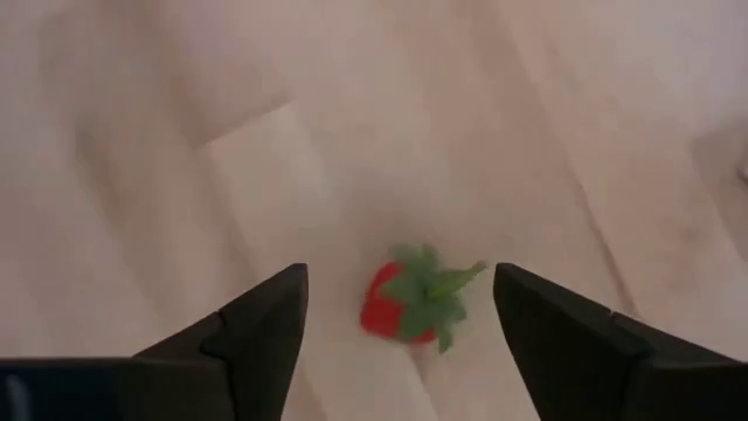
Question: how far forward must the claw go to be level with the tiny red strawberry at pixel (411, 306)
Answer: 3.7 cm.

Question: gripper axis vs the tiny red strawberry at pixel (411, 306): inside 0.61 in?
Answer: No.

